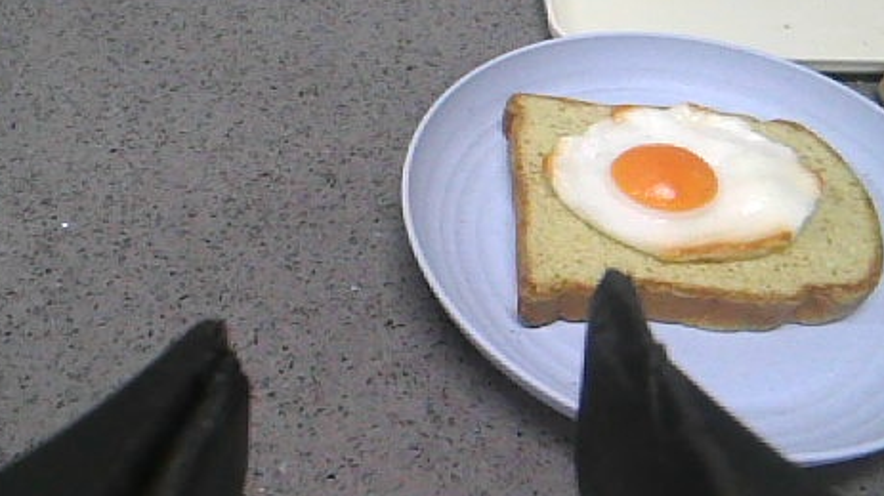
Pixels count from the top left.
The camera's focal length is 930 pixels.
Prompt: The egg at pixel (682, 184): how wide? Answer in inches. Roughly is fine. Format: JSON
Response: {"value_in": 4}

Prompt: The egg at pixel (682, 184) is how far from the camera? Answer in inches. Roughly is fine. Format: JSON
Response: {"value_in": 14}

